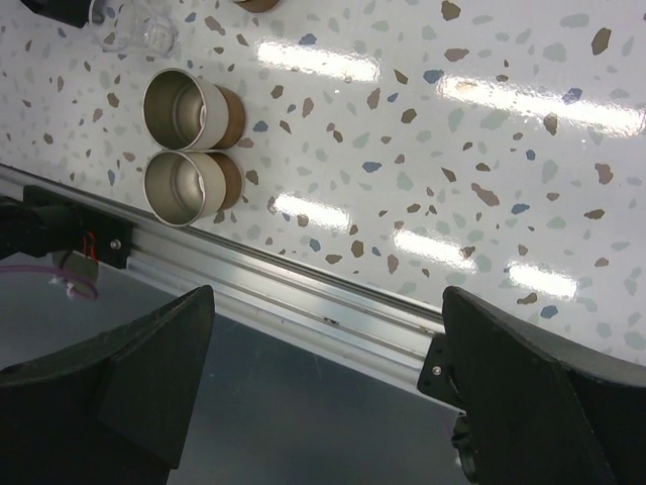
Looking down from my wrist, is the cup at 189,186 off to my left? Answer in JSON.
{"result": true}
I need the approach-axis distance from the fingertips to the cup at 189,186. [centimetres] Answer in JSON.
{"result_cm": 26.7}
